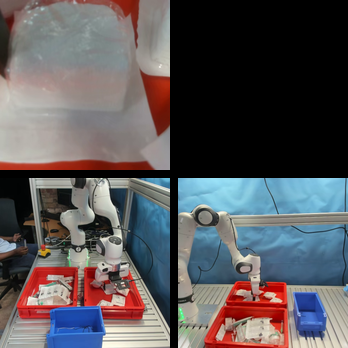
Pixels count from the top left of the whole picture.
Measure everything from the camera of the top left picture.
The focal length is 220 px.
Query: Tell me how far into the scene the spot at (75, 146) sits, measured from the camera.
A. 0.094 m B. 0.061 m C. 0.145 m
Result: A
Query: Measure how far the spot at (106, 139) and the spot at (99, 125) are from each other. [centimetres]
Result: 0.7 cm
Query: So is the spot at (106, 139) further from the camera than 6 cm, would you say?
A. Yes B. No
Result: A
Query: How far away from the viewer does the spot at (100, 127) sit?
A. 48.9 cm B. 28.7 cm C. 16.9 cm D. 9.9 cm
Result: D
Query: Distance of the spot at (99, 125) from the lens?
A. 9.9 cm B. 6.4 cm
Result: A
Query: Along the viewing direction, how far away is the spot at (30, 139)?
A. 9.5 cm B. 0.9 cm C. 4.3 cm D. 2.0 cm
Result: A
